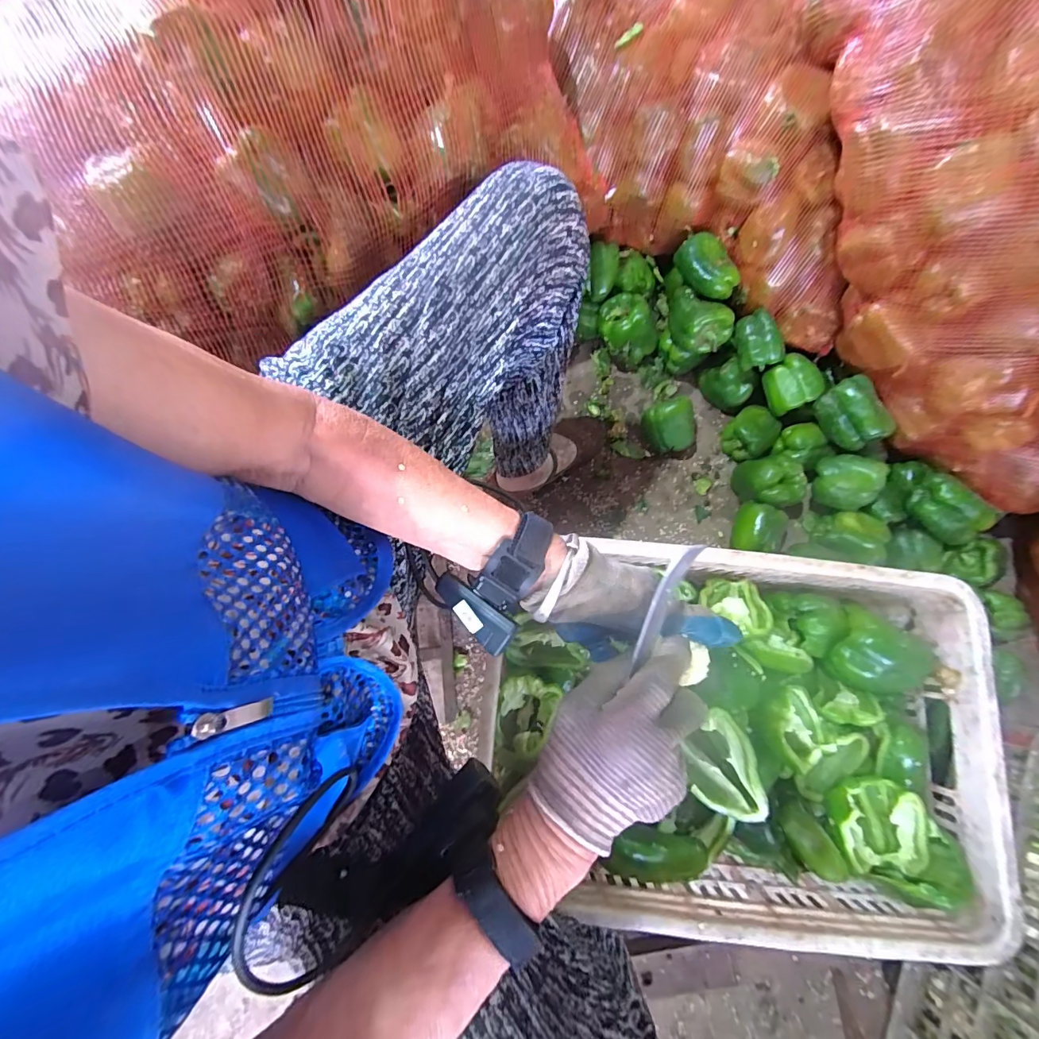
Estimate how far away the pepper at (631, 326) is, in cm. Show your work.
Edges: (627, 292), (627, 369)
Physical size ≈ 13.4 cm
Size in pixels = 369 - 292 = 77 px
Focal length ≈ 460 px
Depth = focal length * physical size / size in pixels = 460 * 13.4 / 77 = 80.1 cm
